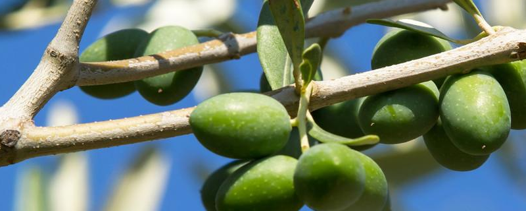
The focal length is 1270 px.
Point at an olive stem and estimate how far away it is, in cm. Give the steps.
Pixel: (303, 117)
Edges: (302, 151), (309, 83)
Size in pixels = √((309 − 302)² + (151 − 83)²) = 68 px
True size ≈ 1.5 cm
Depth = focal length × true size ÷ size in pixels = 1270 × 1.5 ÷ 68 = 28.0 cm
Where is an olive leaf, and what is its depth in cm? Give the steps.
Pixel: (415, 28)
Edges: (368, 19), (471, 41)
Size in pixels = √((471 − 368)² + (41 − 19)²) = 105 px
True size ≈ 2.5 cm
Depth = focal length × true size ÷ size in pixels = 1270 × 2.5 ÷ 105 = 30.2 cm
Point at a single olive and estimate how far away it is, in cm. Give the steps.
Pixel: (241, 125)
Edges: (190, 121), (291, 128)
Size in pixels = √((291 − 190)² + (128 − 121)²) = 101 px
True size ≈ 2.1 cm
Depth = focal length × true size ÷ size in pixels = 1270 × 2.1 ÷ 101 = 26.4 cm
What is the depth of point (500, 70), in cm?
30.4
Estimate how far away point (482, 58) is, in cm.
29.2
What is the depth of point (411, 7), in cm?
38.5
